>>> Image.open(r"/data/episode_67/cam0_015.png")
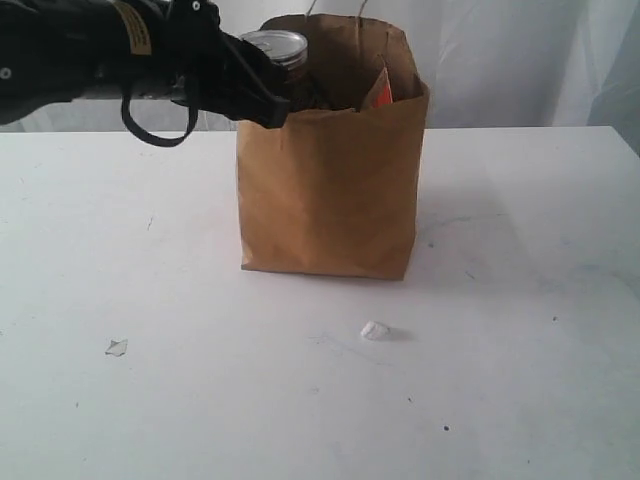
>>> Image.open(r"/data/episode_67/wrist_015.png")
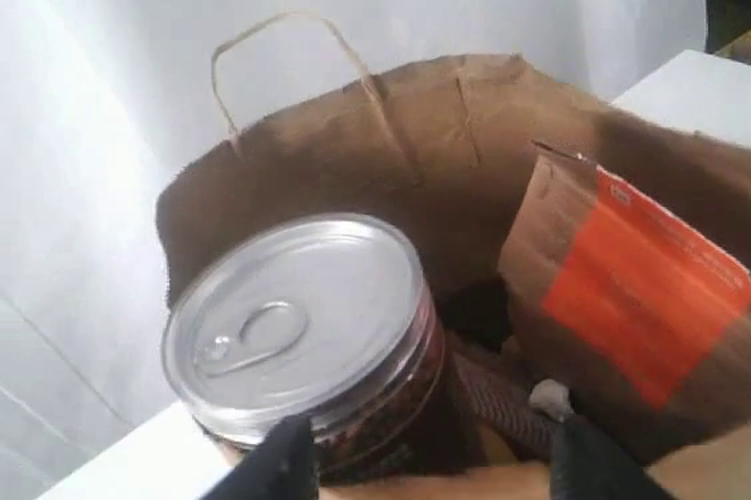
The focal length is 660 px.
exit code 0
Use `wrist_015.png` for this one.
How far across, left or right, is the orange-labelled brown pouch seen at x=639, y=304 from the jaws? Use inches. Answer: 3.2 in right
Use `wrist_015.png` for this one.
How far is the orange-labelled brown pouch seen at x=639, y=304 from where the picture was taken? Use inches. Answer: 10.0 in
